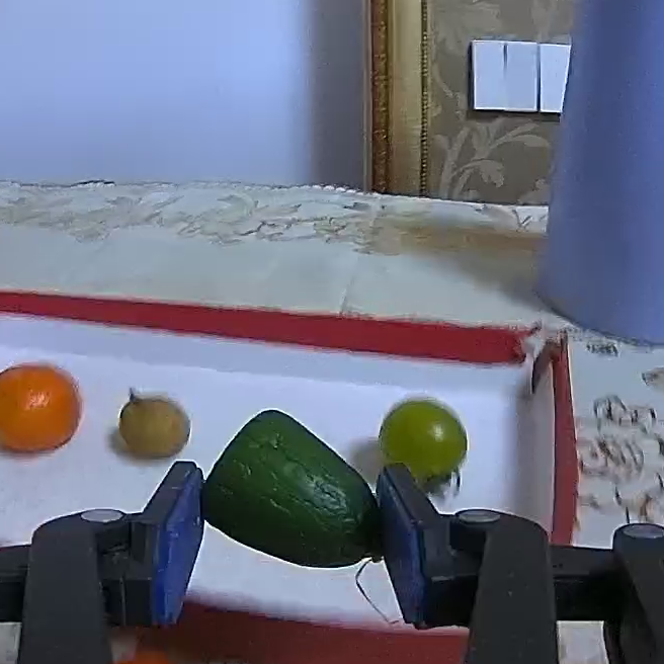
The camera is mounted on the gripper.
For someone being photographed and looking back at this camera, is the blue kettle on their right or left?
left
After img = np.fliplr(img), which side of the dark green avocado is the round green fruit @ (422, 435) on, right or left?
left
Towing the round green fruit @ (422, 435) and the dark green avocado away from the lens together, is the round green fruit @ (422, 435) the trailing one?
no
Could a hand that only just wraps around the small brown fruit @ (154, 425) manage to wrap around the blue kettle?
no
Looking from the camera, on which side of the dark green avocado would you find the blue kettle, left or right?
right
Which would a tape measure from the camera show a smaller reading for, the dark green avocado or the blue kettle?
the dark green avocado
